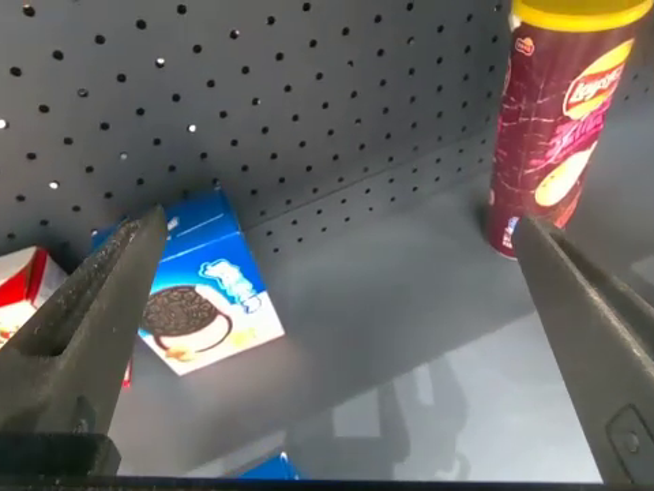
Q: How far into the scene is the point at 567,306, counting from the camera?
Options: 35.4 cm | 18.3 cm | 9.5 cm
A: 9.5 cm
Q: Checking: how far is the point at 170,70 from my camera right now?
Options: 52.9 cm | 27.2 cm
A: 27.2 cm
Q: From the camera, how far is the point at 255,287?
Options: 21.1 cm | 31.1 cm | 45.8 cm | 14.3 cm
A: 31.1 cm
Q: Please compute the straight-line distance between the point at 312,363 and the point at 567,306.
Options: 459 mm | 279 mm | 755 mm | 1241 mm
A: 279 mm
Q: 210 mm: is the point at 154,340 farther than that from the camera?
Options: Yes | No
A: Yes
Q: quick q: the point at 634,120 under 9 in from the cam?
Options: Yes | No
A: No
